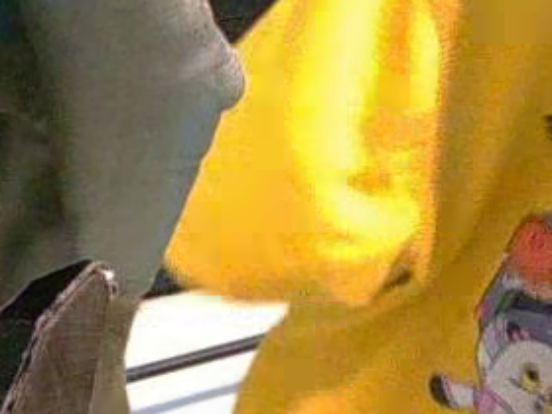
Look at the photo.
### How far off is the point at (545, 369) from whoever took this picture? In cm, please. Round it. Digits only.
35

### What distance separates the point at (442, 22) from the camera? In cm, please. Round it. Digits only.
31

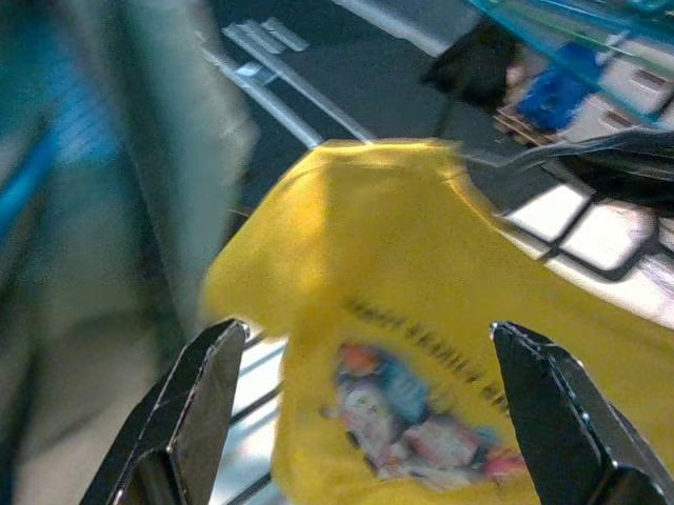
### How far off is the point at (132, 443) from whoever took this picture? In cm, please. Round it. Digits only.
7

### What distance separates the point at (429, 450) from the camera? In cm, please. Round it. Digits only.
40

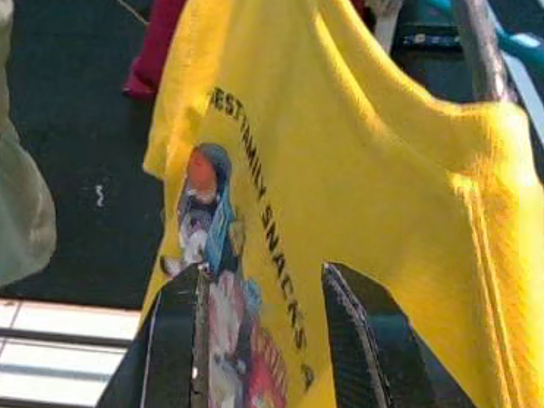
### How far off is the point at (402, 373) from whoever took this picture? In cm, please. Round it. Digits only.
8

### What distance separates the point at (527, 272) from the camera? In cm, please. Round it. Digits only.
13

